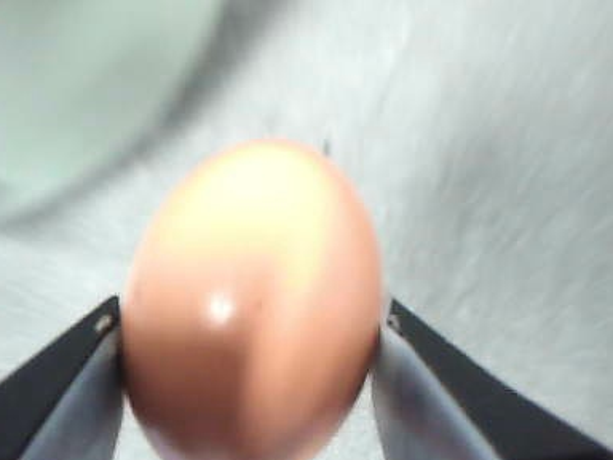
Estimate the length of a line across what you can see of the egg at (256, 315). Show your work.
Physical span ≈ 4.0 cm
Opposite edges: (129, 279), (373, 350)
Apparent span = √((373 - 129)² + (350 - 279)²) = 254 px
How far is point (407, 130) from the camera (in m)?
0.281
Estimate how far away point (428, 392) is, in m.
0.097
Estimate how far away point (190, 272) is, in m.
0.105
